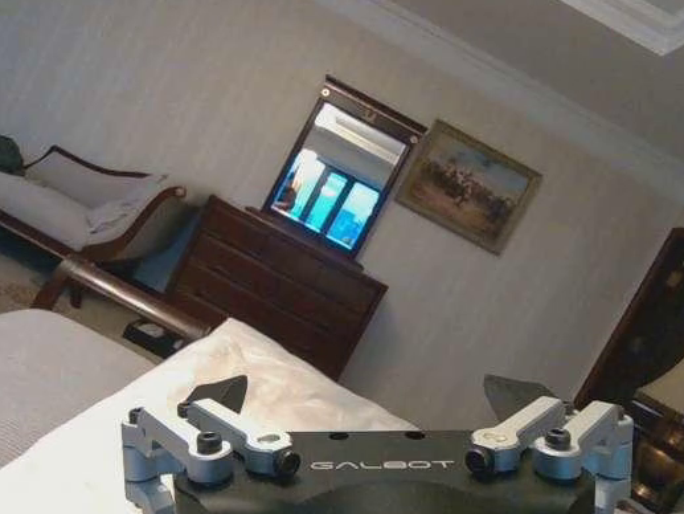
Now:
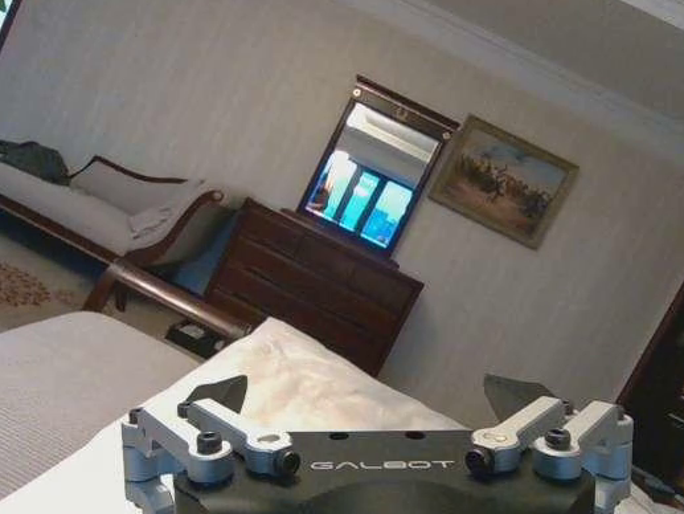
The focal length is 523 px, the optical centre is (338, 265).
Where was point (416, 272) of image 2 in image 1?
[380, 274]
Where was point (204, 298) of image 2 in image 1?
[163, 297]
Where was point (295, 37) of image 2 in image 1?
[265, 34]
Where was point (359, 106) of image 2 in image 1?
[327, 106]
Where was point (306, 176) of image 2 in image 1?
[272, 175]
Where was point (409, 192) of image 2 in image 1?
[376, 194]
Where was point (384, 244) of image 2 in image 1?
[349, 245]
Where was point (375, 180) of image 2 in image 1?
[342, 181]
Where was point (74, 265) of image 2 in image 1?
[28, 259]
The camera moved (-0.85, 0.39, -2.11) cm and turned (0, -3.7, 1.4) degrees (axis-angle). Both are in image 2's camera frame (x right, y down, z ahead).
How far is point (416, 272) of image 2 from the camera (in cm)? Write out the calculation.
In image 1: (380, 274)
Lens distortion: small
With the camera's turn undone = (380, 274) rotated by (0, 3.7, -1.4) degrees = (414, 273)
Shift in x = 414 - 416 = -2 px, too small to triangulate
Estimated depth ≈ 343.7 cm
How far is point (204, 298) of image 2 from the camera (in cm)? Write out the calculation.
In image 1: (163, 297)
Lens distortion: small
With the camera's turn undone = (163, 297) rotated by (0, 3.7, -1.4) degrees = (201, 300)
Shift in x = 201 - 204 = -3 px, too small to triangulate
Estimated depth ≈ 305.5 cm
